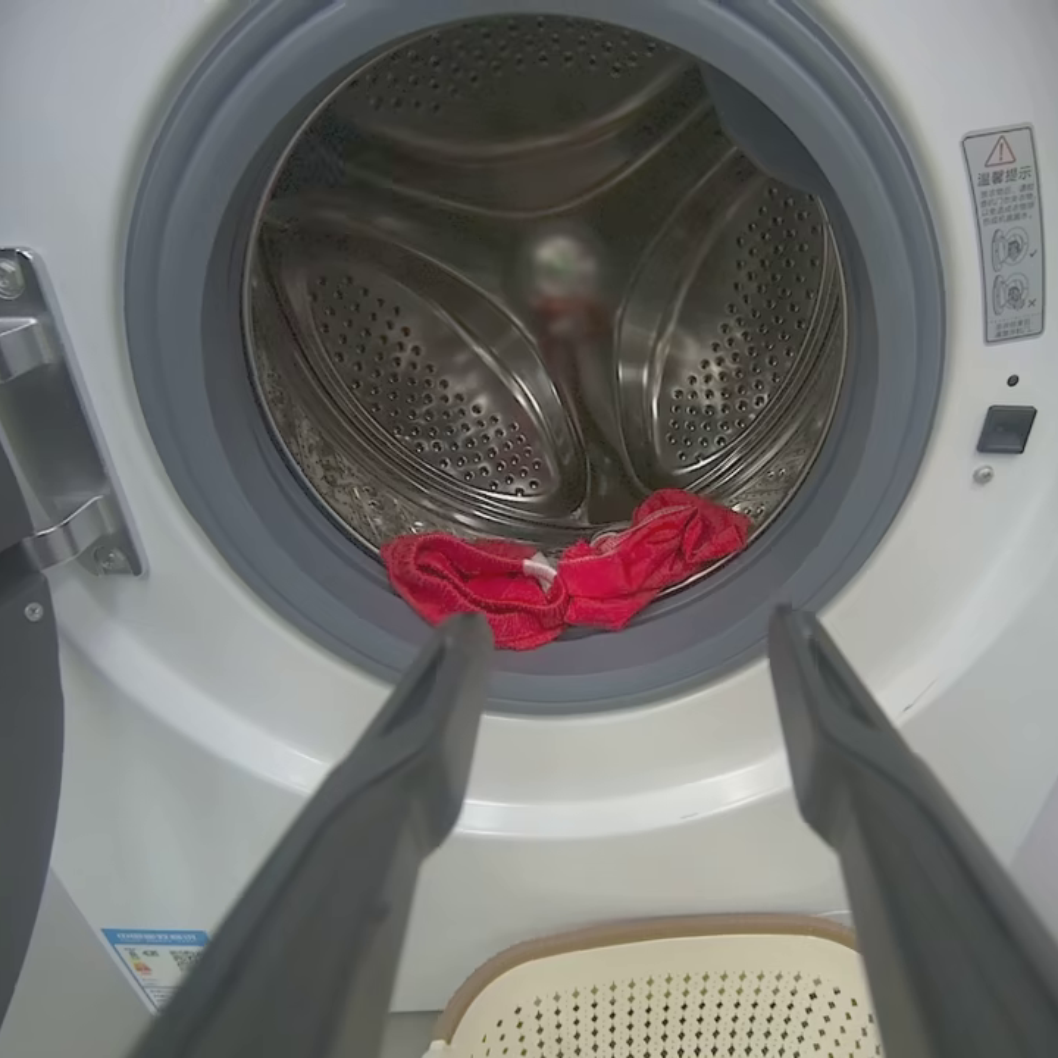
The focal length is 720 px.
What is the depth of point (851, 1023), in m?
0.44
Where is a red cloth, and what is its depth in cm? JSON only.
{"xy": [454, 575], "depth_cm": 39.9}
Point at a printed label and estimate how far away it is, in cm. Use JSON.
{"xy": [1002, 163], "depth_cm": 25.7}
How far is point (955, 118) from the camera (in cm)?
24.8
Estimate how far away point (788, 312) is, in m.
0.58
